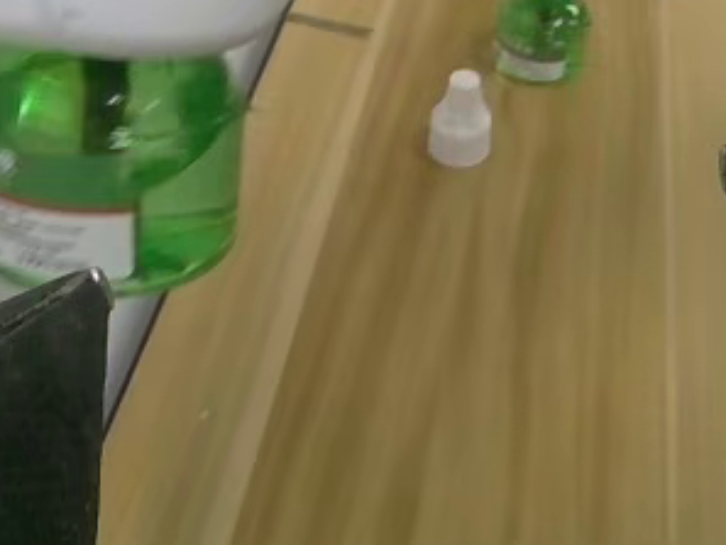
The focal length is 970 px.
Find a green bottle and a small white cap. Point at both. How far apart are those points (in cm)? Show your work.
Green bottle: at (543, 23), depth: about 43.9 cm
Small white cap: at (463, 120), depth: about 40.9 cm
Difference across the image: about 6.2 cm
Depth difference = 43.9 - 40.9 = 3.0 cm
Distance = sqrt(difference across the image^2 + depth difference^2) = sqrt(6.2^2 + 3.0^2) = 6.9 cm
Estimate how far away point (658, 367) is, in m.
0.354
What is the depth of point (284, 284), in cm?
36.3
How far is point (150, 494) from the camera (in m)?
0.296
